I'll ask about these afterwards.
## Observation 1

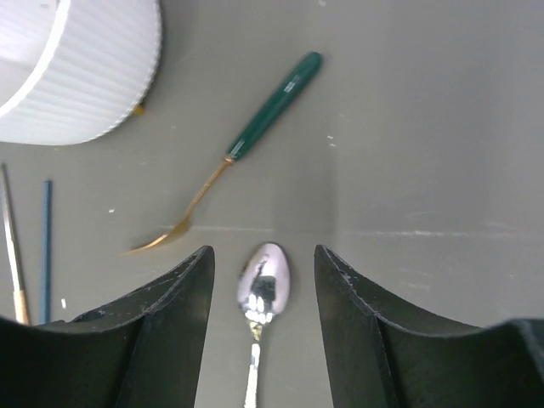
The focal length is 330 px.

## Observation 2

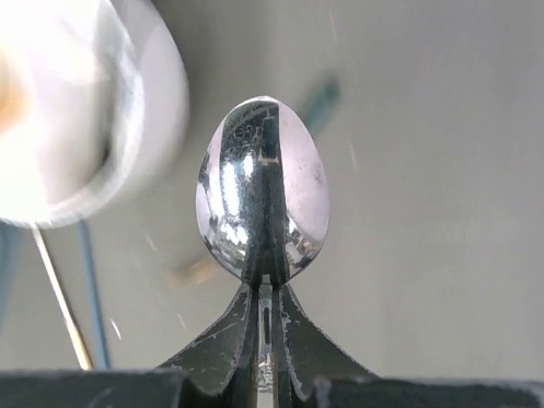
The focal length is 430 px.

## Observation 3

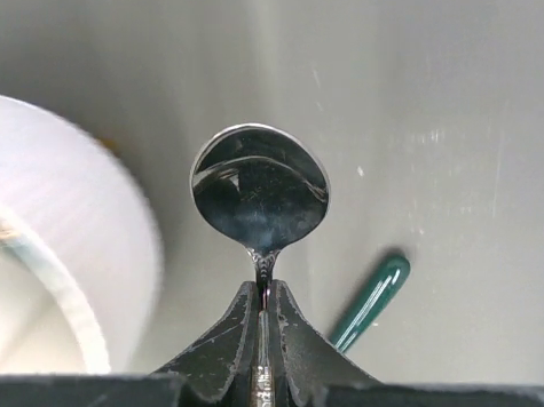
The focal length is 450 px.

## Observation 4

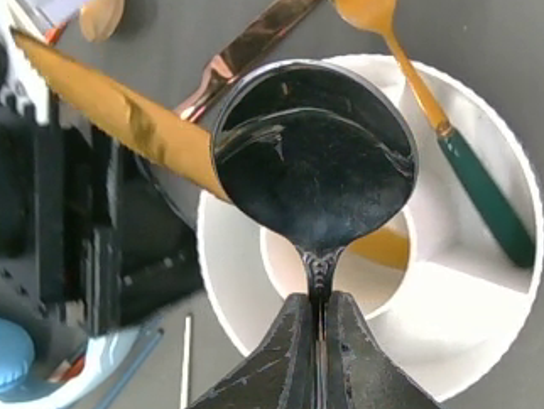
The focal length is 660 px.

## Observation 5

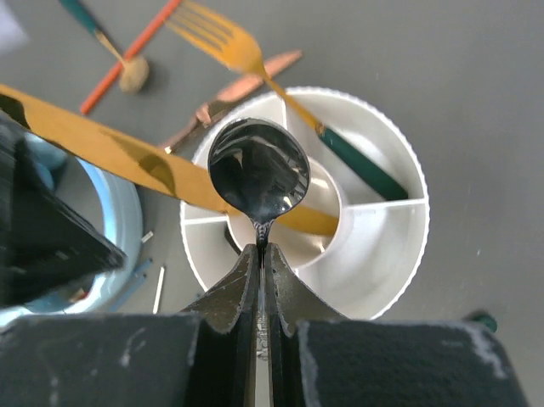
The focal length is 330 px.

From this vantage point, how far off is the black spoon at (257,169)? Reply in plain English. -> Roughly 13.5 cm.
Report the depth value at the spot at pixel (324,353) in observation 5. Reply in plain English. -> The spot at pixel (324,353) in observation 5 sits about 3.1 cm away.
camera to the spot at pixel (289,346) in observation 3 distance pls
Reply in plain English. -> That's 8.9 cm.
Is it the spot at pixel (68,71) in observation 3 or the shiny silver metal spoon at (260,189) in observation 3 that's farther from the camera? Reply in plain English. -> The spot at pixel (68,71) in observation 3 lies farther out.
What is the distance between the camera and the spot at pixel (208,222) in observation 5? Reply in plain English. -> Roughly 22.4 cm.
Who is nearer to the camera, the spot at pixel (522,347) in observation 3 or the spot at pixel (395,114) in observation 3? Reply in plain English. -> Pretty sure it's the spot at pixel (395,114) in observation 3.
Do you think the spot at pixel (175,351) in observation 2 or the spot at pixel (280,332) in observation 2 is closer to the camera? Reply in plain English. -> It's the spot at pixel (280,332) in observation 2.
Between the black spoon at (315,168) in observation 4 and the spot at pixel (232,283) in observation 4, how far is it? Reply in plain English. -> My estimate is 16.1 cm.
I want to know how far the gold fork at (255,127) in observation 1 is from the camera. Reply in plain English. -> I'd say 21.1 cm.
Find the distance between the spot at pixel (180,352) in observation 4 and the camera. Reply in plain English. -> Its depth is about 42.3 cm.
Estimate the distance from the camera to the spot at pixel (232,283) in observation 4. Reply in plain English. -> I'd say 29.0 cm.
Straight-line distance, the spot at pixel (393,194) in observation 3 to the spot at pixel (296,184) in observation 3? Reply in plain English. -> I'd say 9.6 cm.
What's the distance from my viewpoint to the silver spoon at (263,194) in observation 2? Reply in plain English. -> It's roughly 11.8 cm from the lens.
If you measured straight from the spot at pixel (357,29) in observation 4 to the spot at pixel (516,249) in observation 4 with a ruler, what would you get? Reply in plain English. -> That's roughly 16.4 cm.
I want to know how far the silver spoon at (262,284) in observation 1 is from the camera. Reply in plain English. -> Maybe 22.3 cm.
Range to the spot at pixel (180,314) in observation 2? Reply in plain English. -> Somewhere near 35.0 cm.
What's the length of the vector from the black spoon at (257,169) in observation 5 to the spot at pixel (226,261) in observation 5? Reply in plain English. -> My estimate is 11.3 cm.
